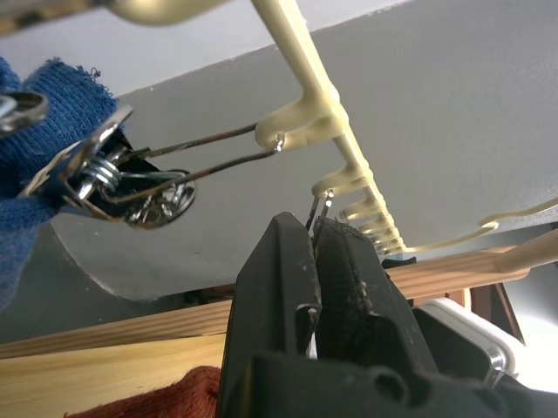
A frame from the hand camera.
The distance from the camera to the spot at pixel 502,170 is 23.7in.
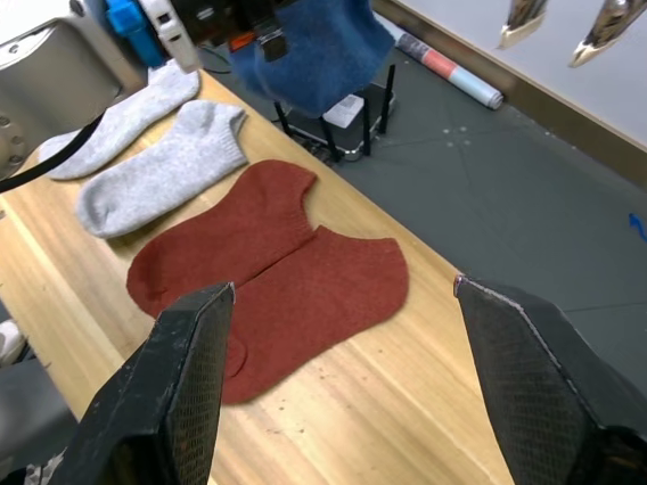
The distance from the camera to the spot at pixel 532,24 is 8.3in.
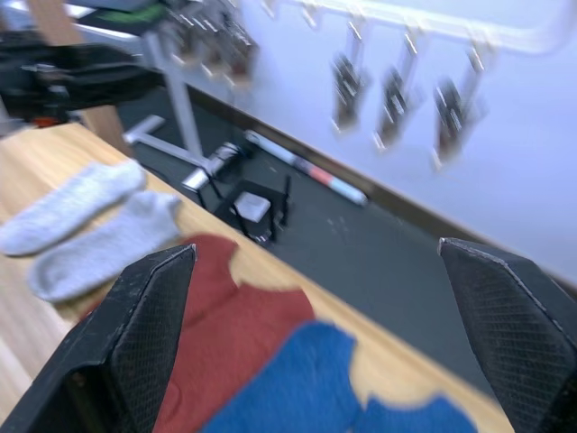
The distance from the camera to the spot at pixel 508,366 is 2.9in.
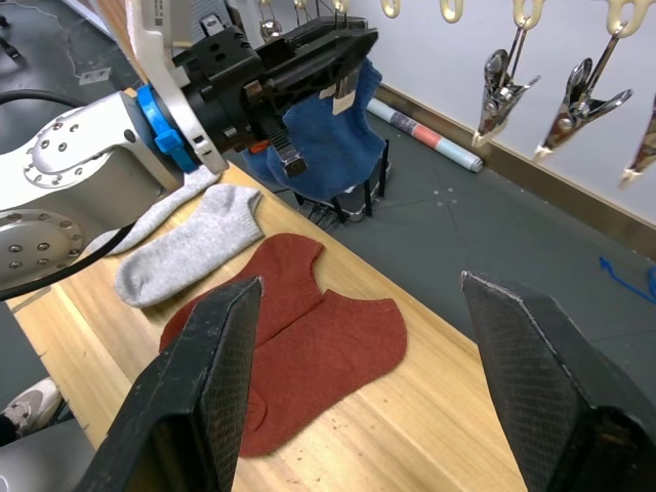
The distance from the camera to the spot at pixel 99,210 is 8.6in.
